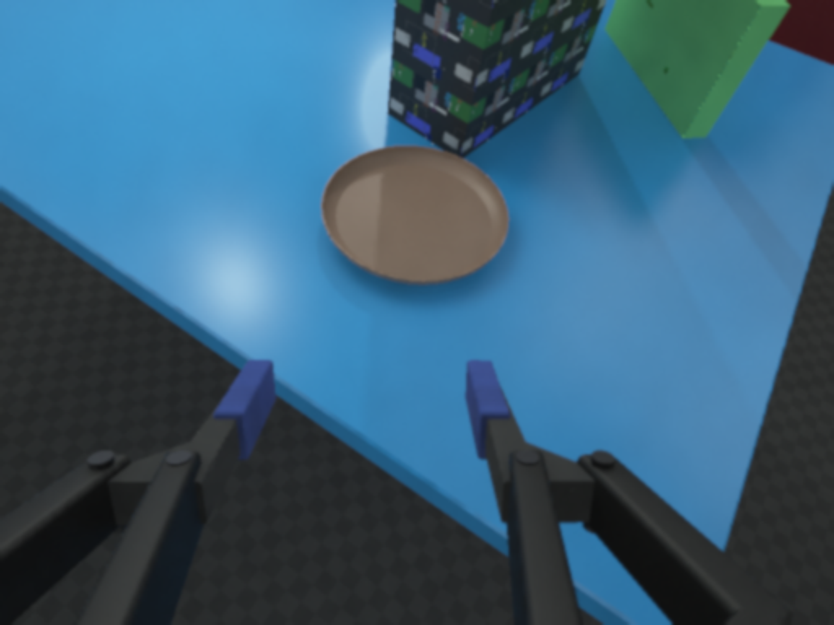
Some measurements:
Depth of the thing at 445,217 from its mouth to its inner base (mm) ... 12
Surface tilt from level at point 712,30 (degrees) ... 90
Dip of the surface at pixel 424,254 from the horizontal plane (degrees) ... 0
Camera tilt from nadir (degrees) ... 35
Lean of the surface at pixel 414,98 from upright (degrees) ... 0
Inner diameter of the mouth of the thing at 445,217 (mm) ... 145
